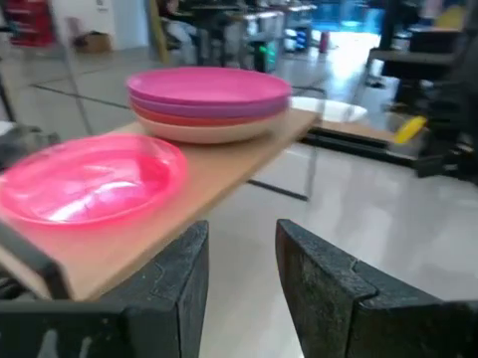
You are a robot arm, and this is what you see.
**Question:** The translucent pink plate at 99,178: nearer than 11 centimetres to the end effector's fingertips? True or false?
**Answer:** False.

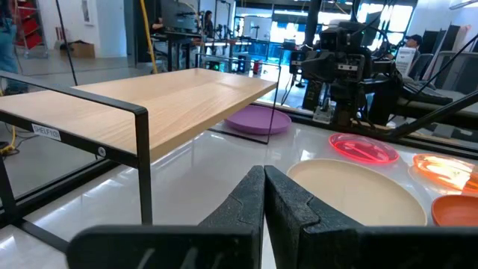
**Question:** The beige plate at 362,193: nearer than 80 centimetres to the end effector's fingertips? True or false?
**Answer:** True.

